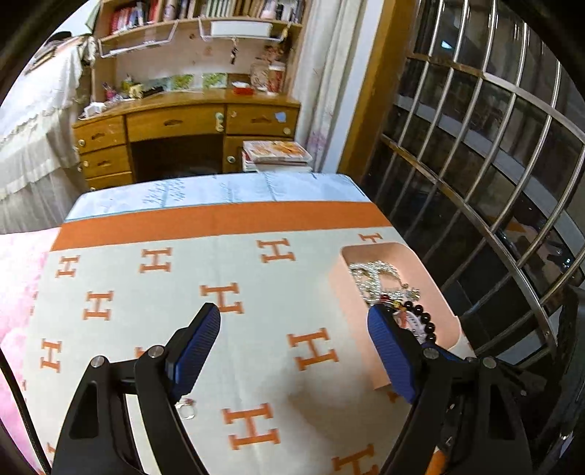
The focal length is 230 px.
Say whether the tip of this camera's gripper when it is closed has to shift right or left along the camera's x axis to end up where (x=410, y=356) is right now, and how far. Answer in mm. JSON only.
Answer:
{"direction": "right", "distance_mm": 46}

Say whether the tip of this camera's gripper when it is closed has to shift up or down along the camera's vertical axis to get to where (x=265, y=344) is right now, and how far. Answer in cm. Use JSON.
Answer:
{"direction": "down", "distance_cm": 7.0}

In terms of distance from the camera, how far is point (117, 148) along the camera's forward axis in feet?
2.57

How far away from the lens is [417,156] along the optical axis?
0.64 metres

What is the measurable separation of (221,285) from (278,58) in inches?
55.50

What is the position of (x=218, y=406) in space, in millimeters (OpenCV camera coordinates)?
(-70, 154, 169)

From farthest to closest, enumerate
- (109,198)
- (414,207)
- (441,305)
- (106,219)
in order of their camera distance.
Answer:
(414,207) → (109,198) → (106,219) → (441,305)

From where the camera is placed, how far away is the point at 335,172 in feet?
3.38

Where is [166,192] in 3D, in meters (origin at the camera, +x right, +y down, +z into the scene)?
(-0.244, -0.107, 0.382)

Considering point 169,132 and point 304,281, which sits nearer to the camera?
point 304,281

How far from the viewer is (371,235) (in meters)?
0.39

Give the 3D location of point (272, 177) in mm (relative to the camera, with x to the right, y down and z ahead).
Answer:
(-40, -154, 477)

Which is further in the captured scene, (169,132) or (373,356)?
(169,132)

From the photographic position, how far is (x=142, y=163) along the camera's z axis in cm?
97.6

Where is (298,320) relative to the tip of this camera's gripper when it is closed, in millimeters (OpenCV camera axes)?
(9, 51, 122)

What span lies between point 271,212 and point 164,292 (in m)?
0.22

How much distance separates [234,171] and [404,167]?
0.81 meters

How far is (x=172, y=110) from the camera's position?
0.77 metres

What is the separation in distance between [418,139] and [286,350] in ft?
2.50

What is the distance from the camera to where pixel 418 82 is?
53.6cm

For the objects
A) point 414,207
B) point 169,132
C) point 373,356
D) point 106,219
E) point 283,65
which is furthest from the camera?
point 283,65

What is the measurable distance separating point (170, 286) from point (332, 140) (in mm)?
1018

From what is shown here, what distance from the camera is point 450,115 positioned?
0.47 metres

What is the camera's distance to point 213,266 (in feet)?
0.94

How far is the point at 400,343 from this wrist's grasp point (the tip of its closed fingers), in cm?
6.9

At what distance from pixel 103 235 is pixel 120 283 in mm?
118

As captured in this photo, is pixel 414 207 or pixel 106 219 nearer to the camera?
pixel 106 219
